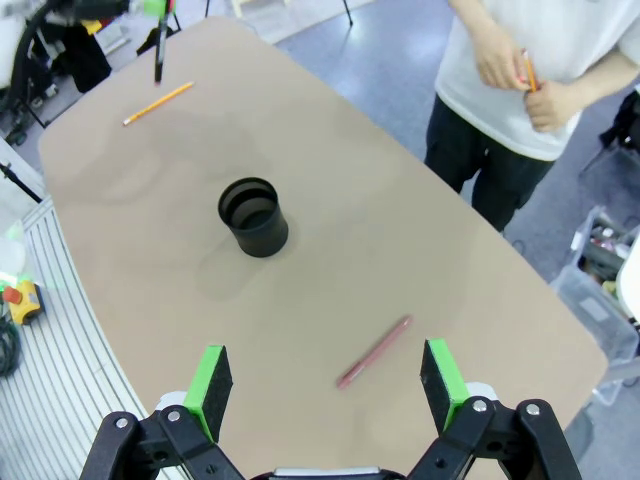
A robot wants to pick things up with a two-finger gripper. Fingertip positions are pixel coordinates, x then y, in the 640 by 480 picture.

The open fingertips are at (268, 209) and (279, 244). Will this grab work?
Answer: Yes

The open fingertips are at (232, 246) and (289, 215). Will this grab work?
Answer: Yes

